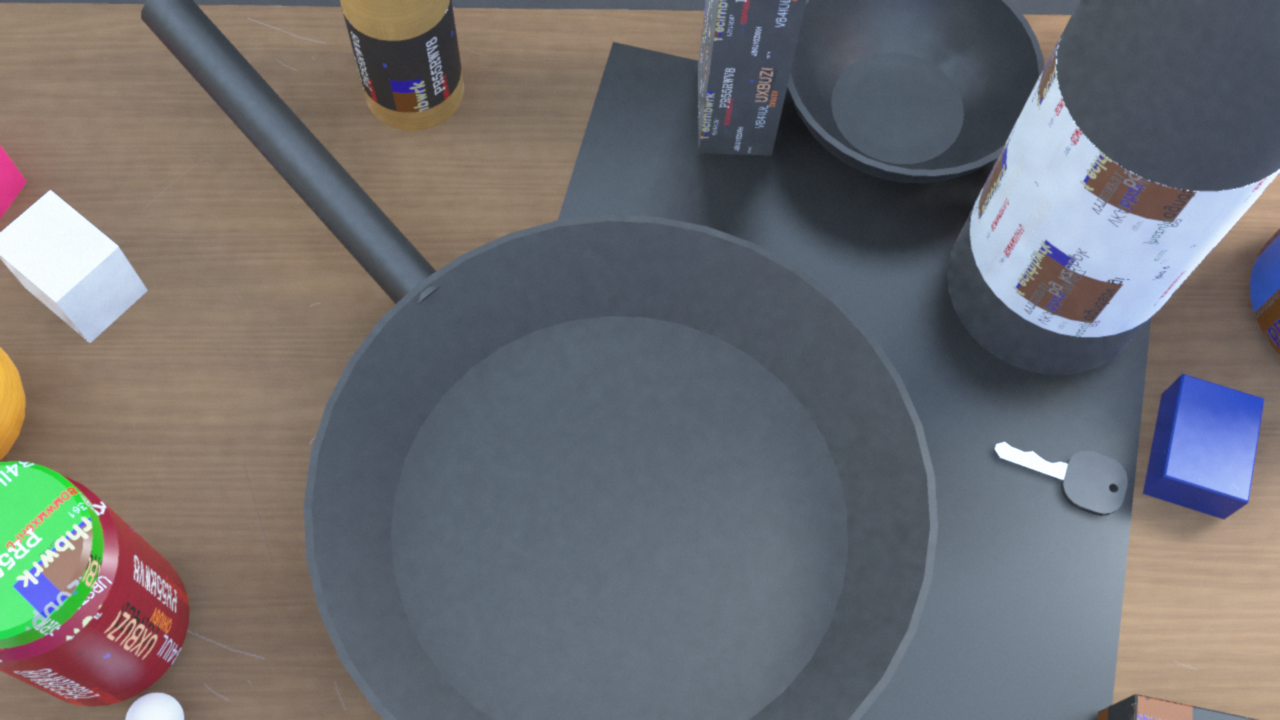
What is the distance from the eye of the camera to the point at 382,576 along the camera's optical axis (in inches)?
20.93

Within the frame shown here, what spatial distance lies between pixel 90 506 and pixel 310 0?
2.630ft

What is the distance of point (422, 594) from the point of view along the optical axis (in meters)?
0.54

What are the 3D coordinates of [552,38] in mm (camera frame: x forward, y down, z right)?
(652, -155, -42)

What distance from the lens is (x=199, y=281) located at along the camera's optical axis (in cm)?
59.3

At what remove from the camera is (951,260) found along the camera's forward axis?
0.60m

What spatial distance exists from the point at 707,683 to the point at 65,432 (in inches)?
11.20

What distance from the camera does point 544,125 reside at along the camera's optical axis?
63.2cm

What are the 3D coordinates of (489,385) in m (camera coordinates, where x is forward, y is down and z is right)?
(0.573, 0.011, -0.064)

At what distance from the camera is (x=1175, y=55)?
39.9 centimetres

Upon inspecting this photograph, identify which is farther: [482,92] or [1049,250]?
[482,92]

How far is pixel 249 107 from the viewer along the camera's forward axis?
55.6 centimetres

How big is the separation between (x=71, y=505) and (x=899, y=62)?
418mm

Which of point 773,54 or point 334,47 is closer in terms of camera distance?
point 773,54

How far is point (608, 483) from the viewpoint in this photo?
55.8cm

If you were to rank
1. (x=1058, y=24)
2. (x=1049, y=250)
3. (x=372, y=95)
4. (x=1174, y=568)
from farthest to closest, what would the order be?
(x=1058, y=24) → (x=372, y=95) → (x=1174, y=568) → (x=1049, y=250)

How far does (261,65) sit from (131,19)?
6.9cm
